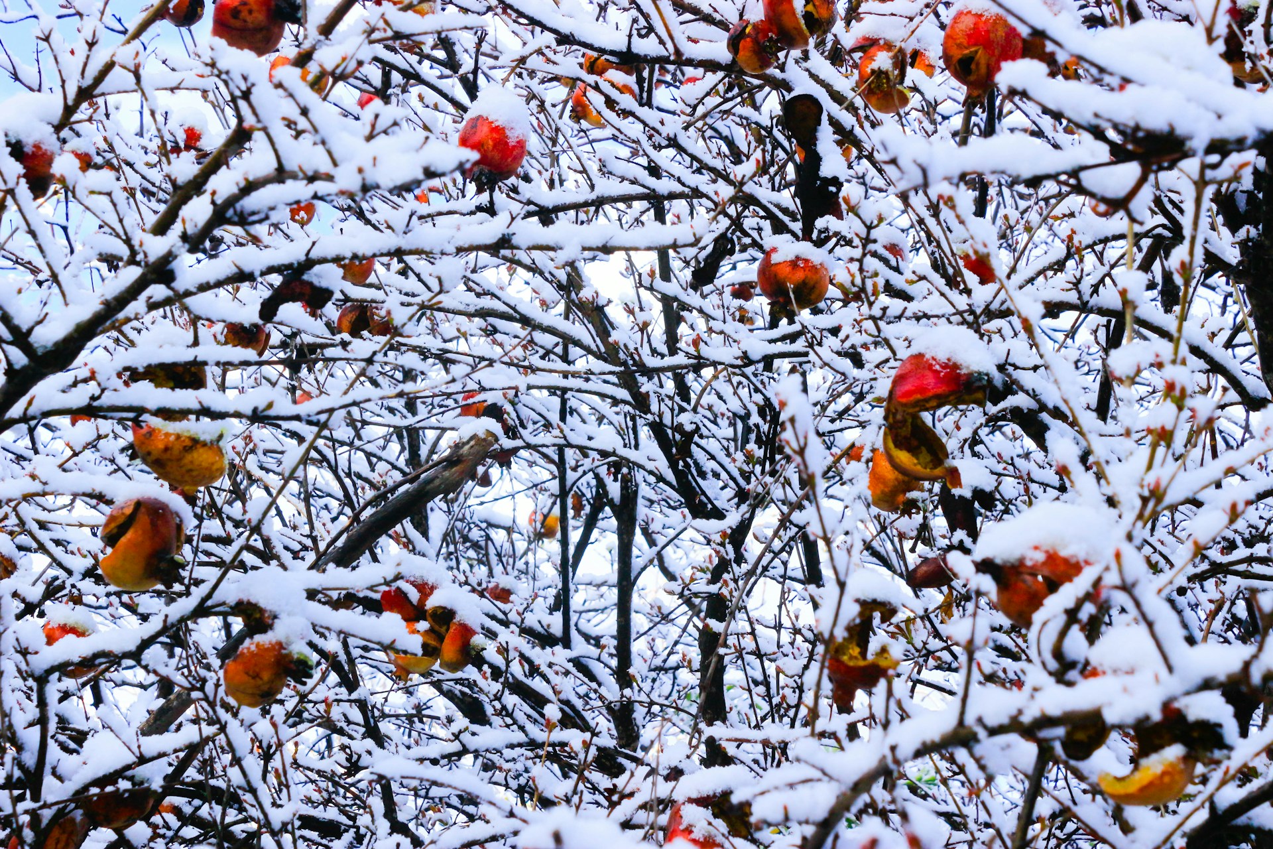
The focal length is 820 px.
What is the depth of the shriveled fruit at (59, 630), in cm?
235.4
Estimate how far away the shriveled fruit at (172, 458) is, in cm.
192.7
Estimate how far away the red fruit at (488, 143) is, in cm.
231.6
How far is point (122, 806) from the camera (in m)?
1.863
